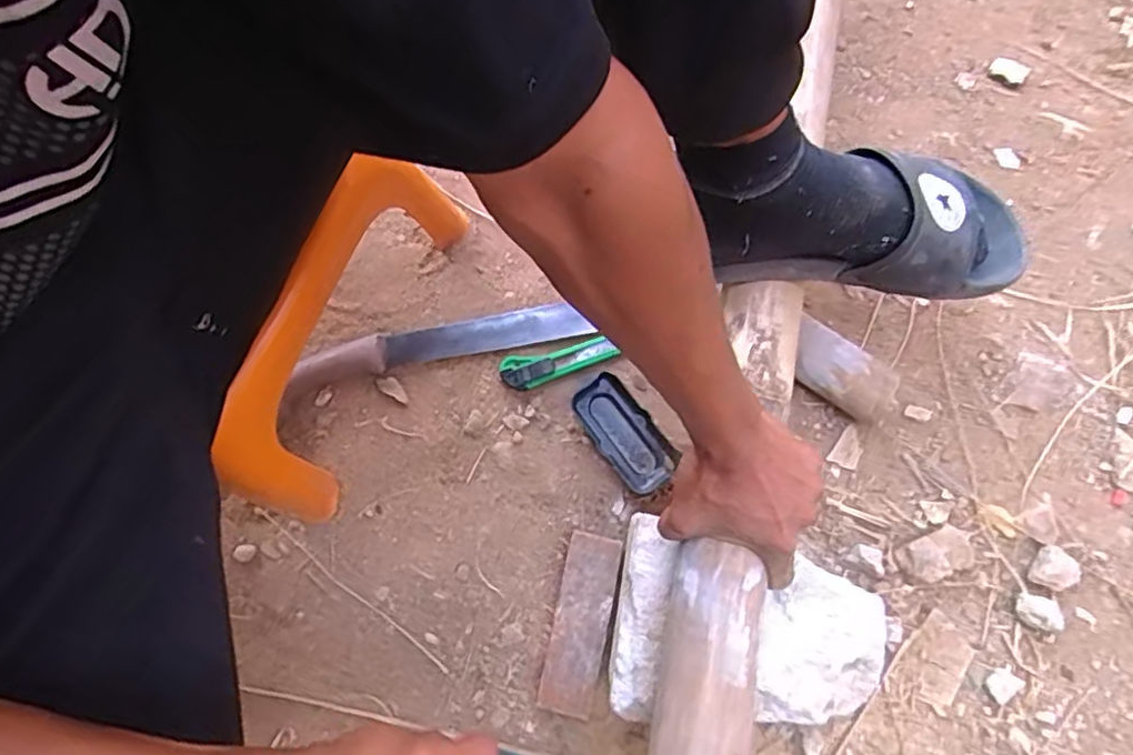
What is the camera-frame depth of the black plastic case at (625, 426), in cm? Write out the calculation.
Opposite edges: (584, 386), (665, 488)
True size across the view ≈ 11.6 cm
Apparent size = √((665 − 584)² + (488 − 386)²) = 130 px
Focal length ≈ 670 px
Distance = focal length × true size ÷ apparent size = 670 × 11.6 ÷ 130 = 59.8 cm
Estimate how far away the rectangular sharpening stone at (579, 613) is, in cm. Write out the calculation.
Opposite edges: (599, 535), (561, 715)
True size across the view ≈ 15.2 cm
Apparent size = √((599 − 561)² + (715 − 535)²) = 184 px
Distance = focal length × true size ÷ apparent size = 670 × 15.2 ÷ 184 = 55.3 cm
